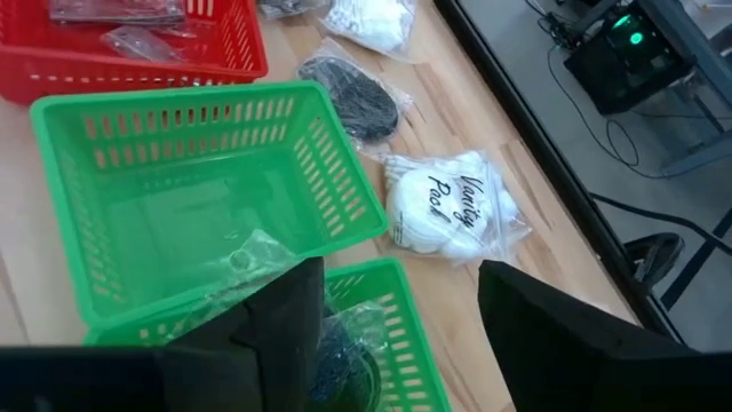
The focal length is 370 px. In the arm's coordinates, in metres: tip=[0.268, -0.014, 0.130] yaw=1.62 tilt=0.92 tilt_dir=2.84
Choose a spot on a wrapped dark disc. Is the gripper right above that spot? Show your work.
Wrapped dark disc: at (344, 357)
Where the gripper would land: (284, 339)
Offset right in the picture ≈ 0.020 m
Offset up in the picture ≈ -0.015 m
Picture right, in the arm's axes = (cos(yaw), sin(yaw)) = (cos(1.62), sin(1.62)) = (-0.049, 0.999)
Picture up, in the arm's axes = (-sin(yaw), cos(yaw)) = (-0.999, -0.049)
Move = offset right · picture right + offset up · picture up = 0.020 · (-0.049, 0.999) + (-0.015) · (-0.999, -0.049) = (0.014, 0.021) m
Goal = tip + move = (0.268, -0.014) + (0.014, 0.021) = (0.282, 0.007) m
Distance to move = √(0.014² + 0.021²) = 0.025 m
Lined up (within 0.02 m)? 0.025 ≥ 0.02, so no
